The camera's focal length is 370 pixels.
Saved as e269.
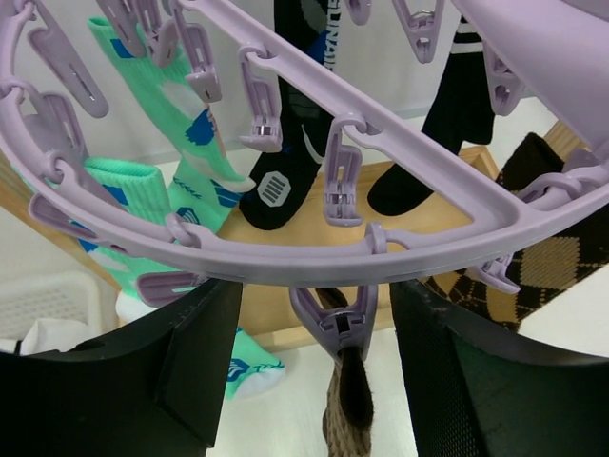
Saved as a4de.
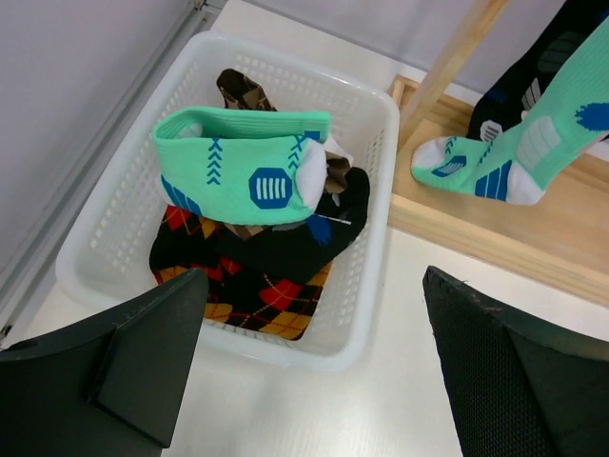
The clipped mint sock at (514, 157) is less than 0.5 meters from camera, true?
Yes.
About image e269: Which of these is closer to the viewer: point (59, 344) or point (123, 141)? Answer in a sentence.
Comparing point (59, 344) and point (123, 141), the smaller distance from the camera belongs to point (59, 344).
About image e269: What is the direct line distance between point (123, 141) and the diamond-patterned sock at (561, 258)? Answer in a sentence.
The Euclidean distance from point (123, 141) to the diamond-patterned sock at (561, 258) measures 0.628 meters.
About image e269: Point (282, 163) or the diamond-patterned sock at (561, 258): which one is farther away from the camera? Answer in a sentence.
Seen from the camera, of point (282, 163) and the diamond-patterned sock at (561, 258) the further one is point (282, 163).
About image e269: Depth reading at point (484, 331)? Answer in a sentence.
Relative to the camera, point (484, 331) sits at a depth of 0.083 meters.
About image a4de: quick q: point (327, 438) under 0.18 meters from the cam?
No.
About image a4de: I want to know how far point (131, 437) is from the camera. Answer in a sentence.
Point (131, 437) sits 0.091 meters from the camera.
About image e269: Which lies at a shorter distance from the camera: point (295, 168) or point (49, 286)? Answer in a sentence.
Of point (295, 168) and point (49, 286), the lower depth value goes to point (49, 286).
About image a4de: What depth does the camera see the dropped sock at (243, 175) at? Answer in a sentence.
The distance from the camera to the dropped sock at (243, 175) is 0.373 meters.
